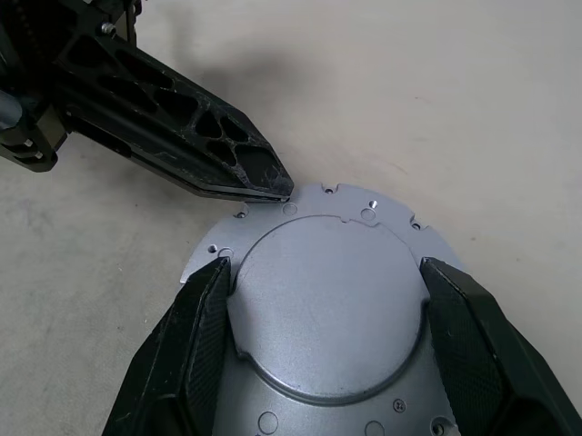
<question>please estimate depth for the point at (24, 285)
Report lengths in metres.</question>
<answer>0.130</answer>
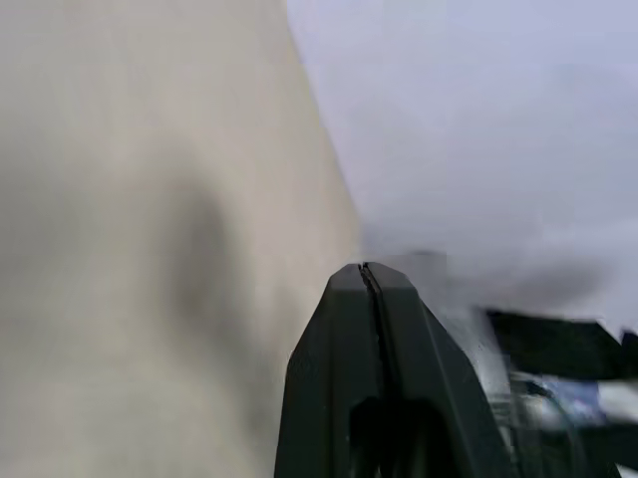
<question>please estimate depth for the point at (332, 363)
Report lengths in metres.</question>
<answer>0.065</answer>
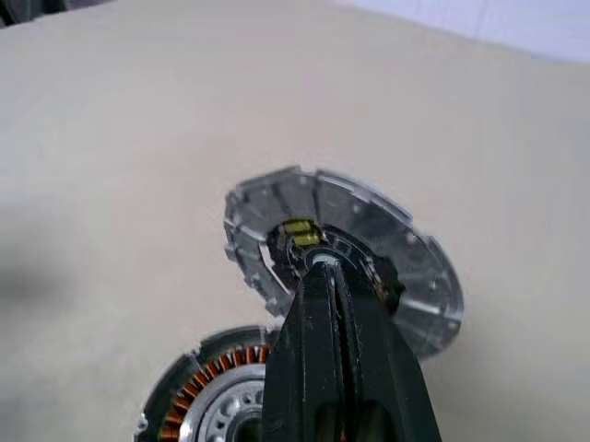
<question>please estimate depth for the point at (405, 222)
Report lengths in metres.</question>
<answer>0.091</answer>
